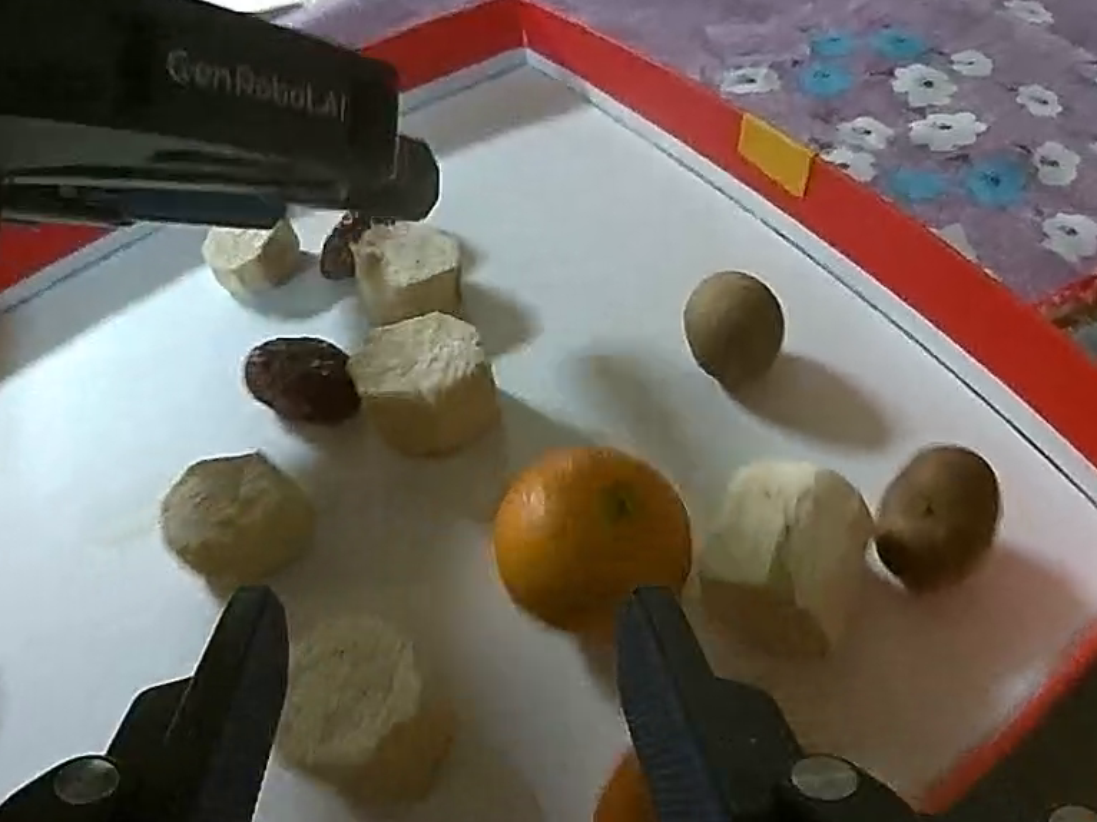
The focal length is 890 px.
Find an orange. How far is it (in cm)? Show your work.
Location: (585, 523)
Edge pixels: (501, 577), (675, 492)
Apparent size = √((675 − 501)² + (577 − 492)²) = 194 px
Actual size ≈ 3.2 cm
Depth = focal length × actual size ÷ apparent size = 890 × 3.2 ÷ 194 = 14.7 cm
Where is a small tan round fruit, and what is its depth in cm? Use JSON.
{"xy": [943, 504], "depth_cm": 13.4}
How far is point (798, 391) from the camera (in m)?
0.180
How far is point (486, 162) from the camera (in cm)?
25.9
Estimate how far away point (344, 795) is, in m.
0.142
